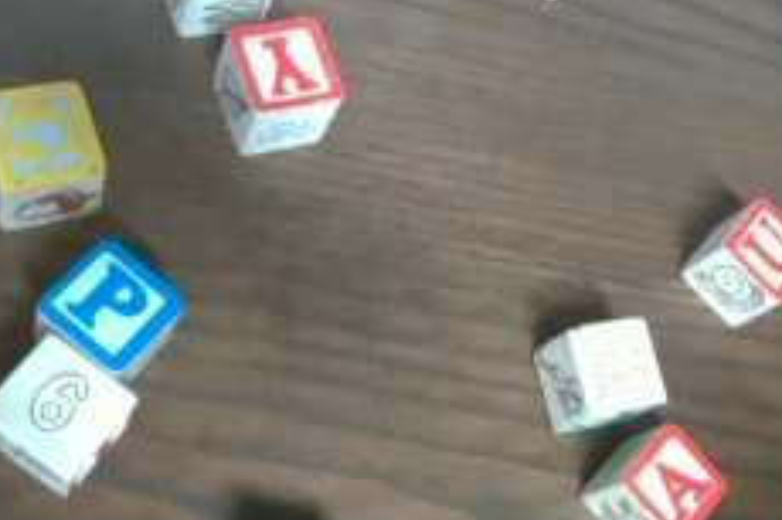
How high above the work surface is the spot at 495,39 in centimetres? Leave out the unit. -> 0.0
